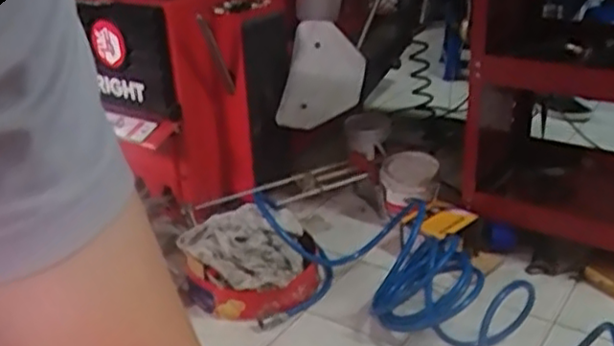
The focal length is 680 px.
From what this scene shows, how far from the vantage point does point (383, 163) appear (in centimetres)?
141.2

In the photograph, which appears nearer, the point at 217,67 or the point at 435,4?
the point at 217,67

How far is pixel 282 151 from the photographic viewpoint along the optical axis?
1.38m

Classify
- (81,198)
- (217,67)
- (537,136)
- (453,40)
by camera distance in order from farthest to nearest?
1. (453,40)
2. (537,136)
3. (217,67)
4. (81,198)

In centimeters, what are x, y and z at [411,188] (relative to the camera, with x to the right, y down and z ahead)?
(21.0, 3.1, 136.6)

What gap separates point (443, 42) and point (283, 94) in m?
0.89

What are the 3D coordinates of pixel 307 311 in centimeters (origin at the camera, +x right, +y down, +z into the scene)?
(0.2, 24.5, 119.5)

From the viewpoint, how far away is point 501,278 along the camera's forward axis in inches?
48.56

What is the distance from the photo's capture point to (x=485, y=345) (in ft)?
3.47

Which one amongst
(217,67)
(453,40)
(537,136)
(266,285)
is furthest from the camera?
(453,40)

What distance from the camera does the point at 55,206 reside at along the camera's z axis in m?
0.25

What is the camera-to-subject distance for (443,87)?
187.0 centimetres

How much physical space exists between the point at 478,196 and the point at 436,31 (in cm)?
85.3

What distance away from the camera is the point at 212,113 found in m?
1.37

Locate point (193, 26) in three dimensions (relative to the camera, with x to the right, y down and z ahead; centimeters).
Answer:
(-21.0, -27.3, 126.0)

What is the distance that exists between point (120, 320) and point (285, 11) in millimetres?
1245

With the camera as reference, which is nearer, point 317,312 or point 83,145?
point 83,145

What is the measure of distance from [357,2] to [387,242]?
580 mm

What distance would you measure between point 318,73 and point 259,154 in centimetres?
21.1

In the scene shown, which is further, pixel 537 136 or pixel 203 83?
pixel 537 136

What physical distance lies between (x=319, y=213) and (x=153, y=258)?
122.3 cm

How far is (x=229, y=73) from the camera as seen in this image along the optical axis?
1.33m

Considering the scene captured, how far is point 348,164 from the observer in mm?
1504
